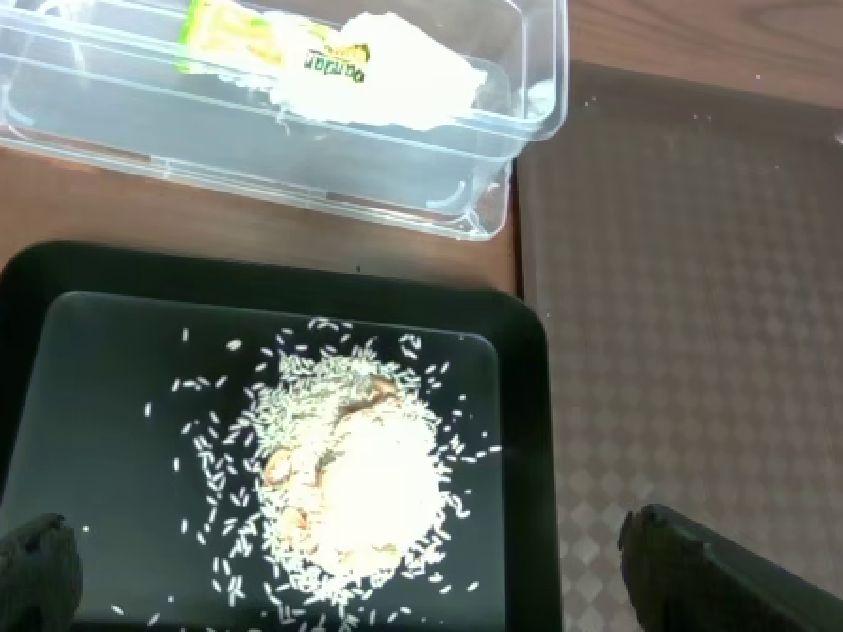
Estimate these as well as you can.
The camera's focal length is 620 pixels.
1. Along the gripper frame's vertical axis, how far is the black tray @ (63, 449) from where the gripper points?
down 4.5 inches
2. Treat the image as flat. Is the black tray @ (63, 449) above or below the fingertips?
above
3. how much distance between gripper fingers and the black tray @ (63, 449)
9.7 inches
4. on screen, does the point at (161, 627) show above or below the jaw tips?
below
